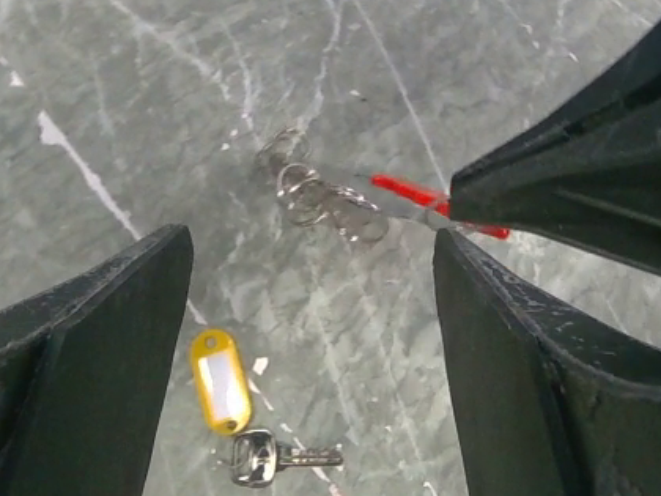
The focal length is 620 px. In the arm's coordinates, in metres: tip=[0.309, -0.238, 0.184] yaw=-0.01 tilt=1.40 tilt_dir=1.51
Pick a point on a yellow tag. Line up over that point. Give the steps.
Yellow tag: at (222, 392)
Going straight down, the gripper lands at: (243, 380)
Offset right in the image ≈ -0.009 m
Offset up in the image ≈ -0.006 m
Image right, in the arm's axes = (cos(yaw), sin(yaw)) = (cos(-0.01), sin(-0.01)) = (1.000, -0.010)
Image up, in the arm's axes = (-sin(yaw), cos(yaw)) = (0.010, 1.000)
Move = offset right × image right + offset up × image up = -0.009 × (1.000, -0.010) + (-0.006) × (0.010, 1.000) = (-0.009, -0.006) m
Goal = tip + move = (0.309, -0.238) + (-0.009, -0.006) = (0.300, -0.244) m
Length of the move = √((-0.009)² + (-0.006)²) = 0.011 m
Lined up before the move (within 0.02 m)? 0.011 < 0.02, so yes
